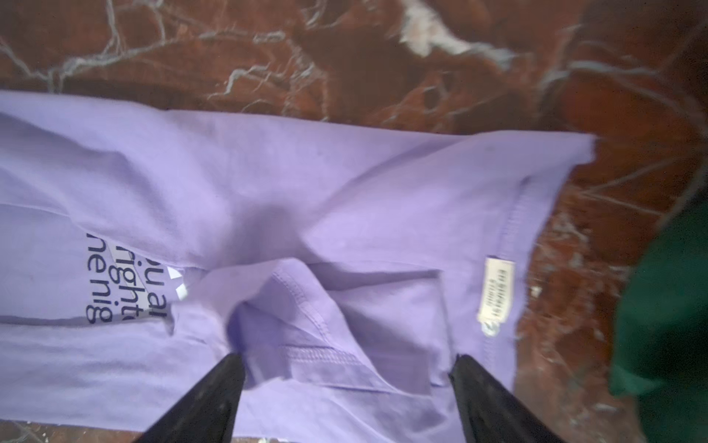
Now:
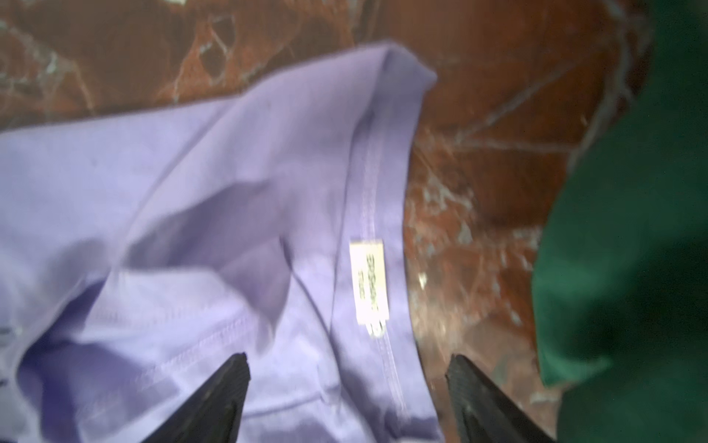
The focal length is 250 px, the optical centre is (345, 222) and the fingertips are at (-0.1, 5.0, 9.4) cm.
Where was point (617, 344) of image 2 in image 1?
[674, 369]
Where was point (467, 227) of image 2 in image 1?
[579, 256]
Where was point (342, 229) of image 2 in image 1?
[488, 245]
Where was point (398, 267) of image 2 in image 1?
[520, 283]
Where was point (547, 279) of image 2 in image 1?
[630, 307]
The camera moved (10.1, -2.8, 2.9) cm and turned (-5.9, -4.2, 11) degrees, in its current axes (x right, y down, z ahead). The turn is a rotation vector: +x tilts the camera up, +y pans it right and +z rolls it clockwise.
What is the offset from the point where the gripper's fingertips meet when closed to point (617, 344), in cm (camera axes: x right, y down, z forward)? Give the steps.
Same point in image 1: (674, 369)
Lens distortion: small
With the camera's turn undone = (674, 369) rotated by (5.9, 4.2, -11) degrees = (735, 280)
Shift in x = 735 - 617 = 118 px
Pixels from centre = 735 - 345 = 390 px
Depth = (focal length × move right - pixels from centre × move ahead) / shift = (250 × 10.1 - 390 × 2.9) / 118 = (2525 - 1131) / 118 = 1394 / 118 = 11.8 cm
Right of the camera ≈ 12.9 cm
Down from the camera ≈ 5.4 cm
Offset = (right, down, depth) - fingertips = (12.9, 5.4, 11.8) - (-0.1, 5.0, 9.4) = (13.0, 0.4, 2.4) cm
Between the fingers? no
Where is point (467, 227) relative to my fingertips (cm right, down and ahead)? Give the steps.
Same point in image 1: (579, 256)
Lens distortion: small
With the camera's turn undone = (579, 256) rotated by (5.9, 4.2, -11) degrees = (616, 181)
Shift in x = 616 - 467 = 149 px
Pixels from centre = 616 - 345 = 271 px
Depth = (focal length × move right - pixels from centre × move ahead) / shift = (250 × 10.1 - 271 × 2.9) / 149 = (2525 - 785.9) / 149 = 1739.1 / 149 = 11.7 cm
Right of the camera = (x - centre x) × depth / focal length = (467 - 345) × 11.7 / 250 = 5.7 cm
Down from the camera = (y - centre y) × depth / focal length = (227 - 222) × 11.7 / 250 = 0.2 cm
Offset = (right, down, depth) - fingertips = (5.7, 0.2, 11.7) - (-0.1, 5.0, 9.4) = (5.8, -4.8, 2.3) cm
Between the fingers? no
